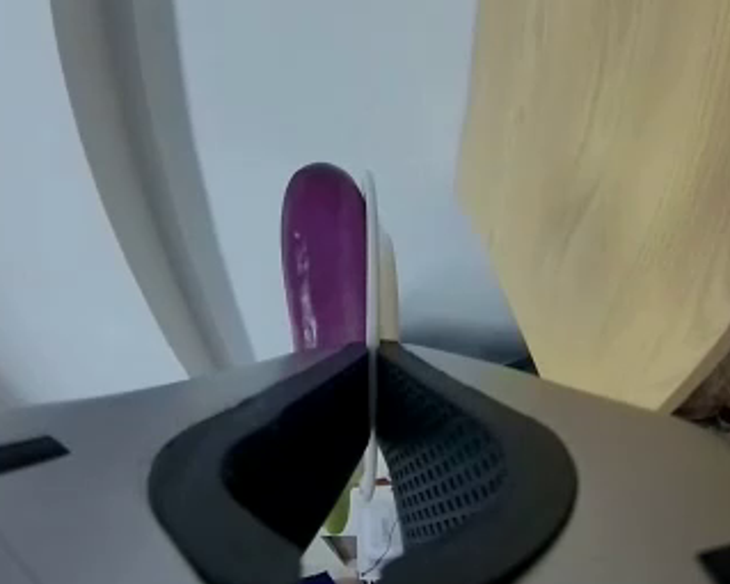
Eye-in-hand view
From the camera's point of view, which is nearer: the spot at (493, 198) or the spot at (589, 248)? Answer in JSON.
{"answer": "spot at (589, 248)"}
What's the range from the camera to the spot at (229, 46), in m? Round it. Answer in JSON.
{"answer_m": 0.51}
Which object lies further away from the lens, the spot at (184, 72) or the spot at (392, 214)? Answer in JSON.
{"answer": "spot at (392, 214)"}
